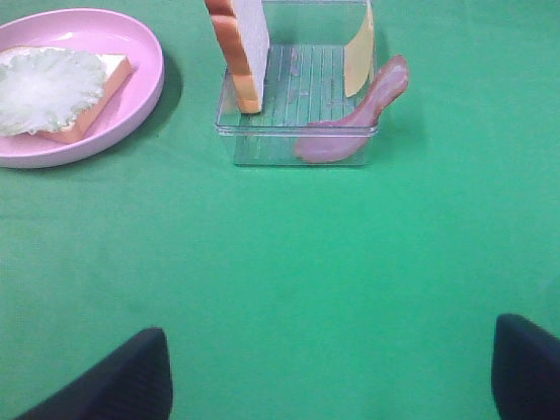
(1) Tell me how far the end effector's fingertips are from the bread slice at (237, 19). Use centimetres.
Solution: About 34.0 centimeters.
